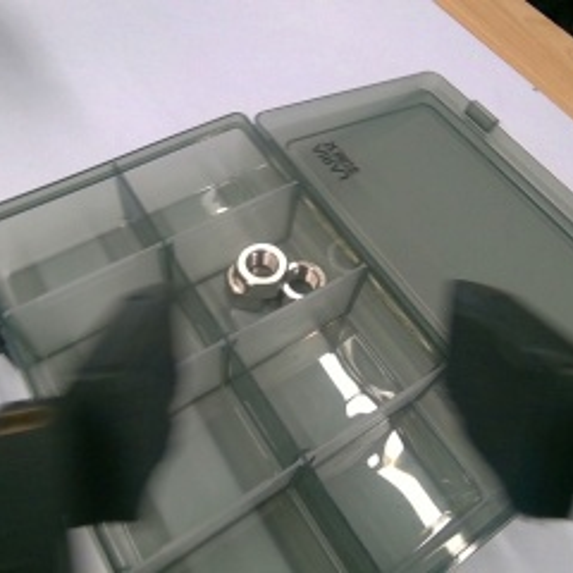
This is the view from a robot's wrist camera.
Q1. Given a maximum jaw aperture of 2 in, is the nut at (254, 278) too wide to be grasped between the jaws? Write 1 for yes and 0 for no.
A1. 0

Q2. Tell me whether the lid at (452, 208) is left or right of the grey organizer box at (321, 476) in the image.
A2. right

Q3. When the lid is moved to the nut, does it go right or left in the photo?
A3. left

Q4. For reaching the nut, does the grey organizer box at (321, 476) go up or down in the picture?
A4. up

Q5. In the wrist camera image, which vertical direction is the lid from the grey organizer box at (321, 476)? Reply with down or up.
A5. up

